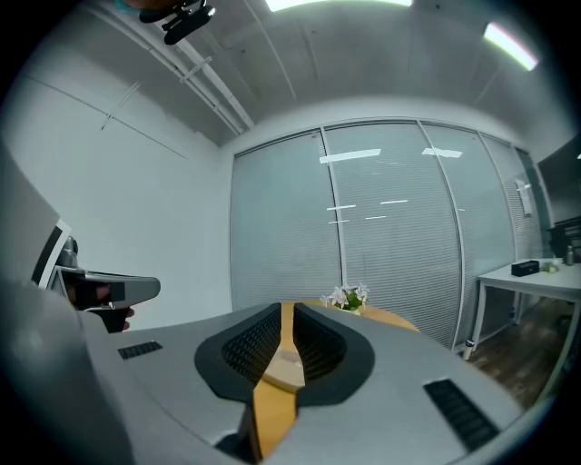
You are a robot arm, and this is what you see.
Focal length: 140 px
[INFO] farther of the surface at (216, 290) and the surface at (241, 166): surface at (241, 166)
[INFO] range the surface at (232, 161) to the surface at (251, 293) (feet): 4.8
[INFO] estimated depth of the surface at (186, 144) (feet): 3.4
